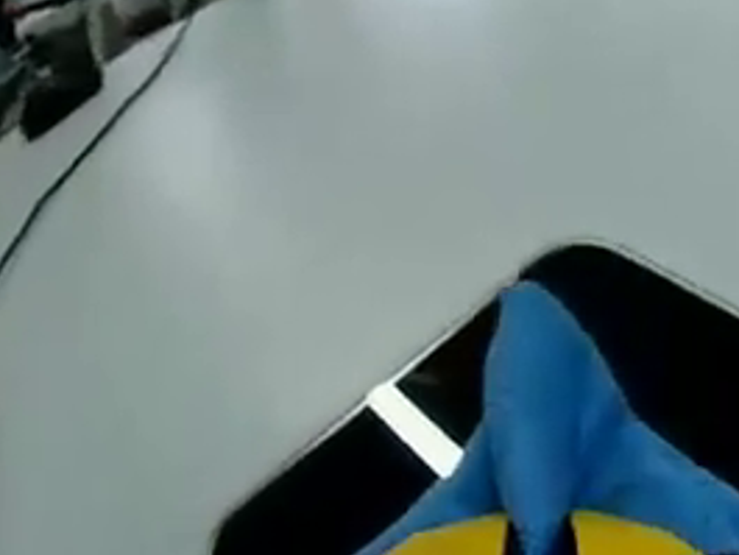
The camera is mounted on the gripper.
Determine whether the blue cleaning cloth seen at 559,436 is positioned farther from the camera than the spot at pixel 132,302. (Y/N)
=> N.
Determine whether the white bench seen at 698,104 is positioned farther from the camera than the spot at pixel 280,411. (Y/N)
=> Y.
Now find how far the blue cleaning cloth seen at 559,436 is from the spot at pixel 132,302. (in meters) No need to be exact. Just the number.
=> 0.20
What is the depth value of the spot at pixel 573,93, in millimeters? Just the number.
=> 258
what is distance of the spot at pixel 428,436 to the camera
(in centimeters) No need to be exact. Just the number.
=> 15
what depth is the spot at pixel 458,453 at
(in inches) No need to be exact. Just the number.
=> 6
